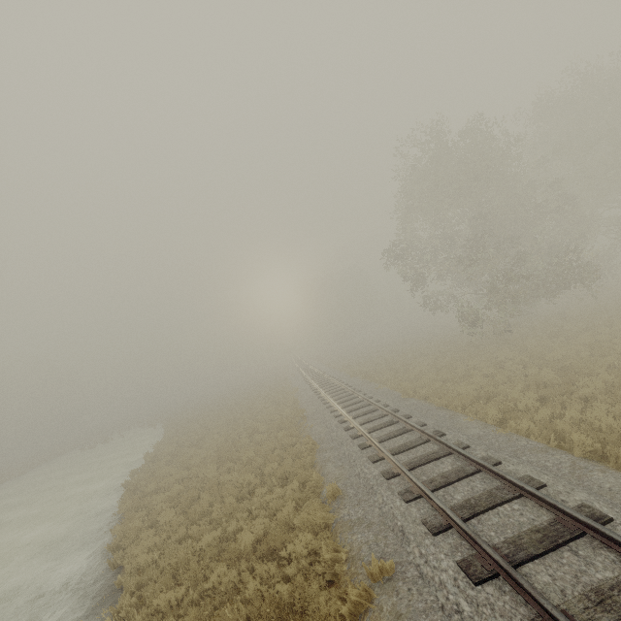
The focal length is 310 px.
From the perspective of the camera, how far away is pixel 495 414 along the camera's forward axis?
1027 cm

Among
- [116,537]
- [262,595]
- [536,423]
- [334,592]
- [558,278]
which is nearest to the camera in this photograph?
[334,592]

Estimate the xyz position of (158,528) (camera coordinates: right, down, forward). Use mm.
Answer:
(-5173, 7421, 10578)

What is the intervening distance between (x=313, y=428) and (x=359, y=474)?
21.1ft

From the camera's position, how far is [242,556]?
761cm

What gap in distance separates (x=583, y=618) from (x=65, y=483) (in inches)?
1337

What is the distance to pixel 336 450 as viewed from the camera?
11.7 m

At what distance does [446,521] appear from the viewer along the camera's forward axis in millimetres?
5922

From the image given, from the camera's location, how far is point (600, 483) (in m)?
5.93

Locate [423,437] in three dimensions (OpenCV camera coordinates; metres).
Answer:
(3.61, 4.04, 9.91)

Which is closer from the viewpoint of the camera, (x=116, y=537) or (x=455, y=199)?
(x=116, y=537)

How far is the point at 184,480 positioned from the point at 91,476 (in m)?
17.4

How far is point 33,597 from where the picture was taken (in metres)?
9.73

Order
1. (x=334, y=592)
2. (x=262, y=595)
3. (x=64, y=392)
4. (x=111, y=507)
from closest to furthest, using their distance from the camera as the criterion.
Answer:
1. (x=334, y=592)
2. (x=262, y=595)
3. (x=111, y=507)
4. (x=64, y=392)

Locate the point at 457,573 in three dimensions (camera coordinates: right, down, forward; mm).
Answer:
(2291, 4106, 4840)

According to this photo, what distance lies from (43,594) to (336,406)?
12.7 metres

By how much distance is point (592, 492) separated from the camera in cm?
574

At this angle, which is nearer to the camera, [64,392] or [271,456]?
[271,456]

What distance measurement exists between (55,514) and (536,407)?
81.8ft

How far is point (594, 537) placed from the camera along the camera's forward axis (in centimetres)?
464

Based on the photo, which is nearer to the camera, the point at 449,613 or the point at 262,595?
the point at 449,613
